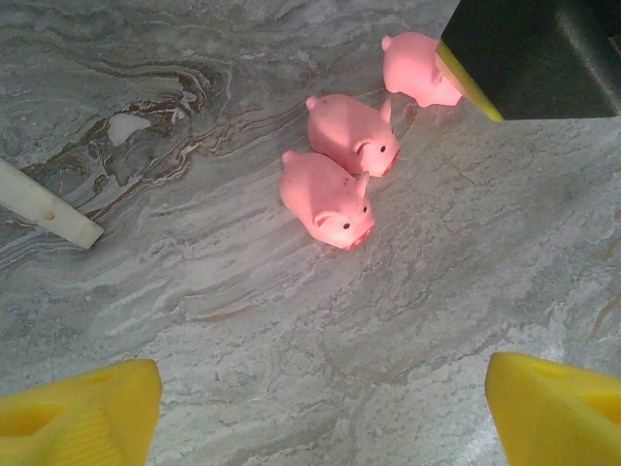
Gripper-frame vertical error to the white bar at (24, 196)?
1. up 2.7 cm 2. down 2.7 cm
1
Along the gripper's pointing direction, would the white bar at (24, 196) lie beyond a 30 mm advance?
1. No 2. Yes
2
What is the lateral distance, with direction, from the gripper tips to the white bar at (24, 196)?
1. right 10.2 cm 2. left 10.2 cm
2
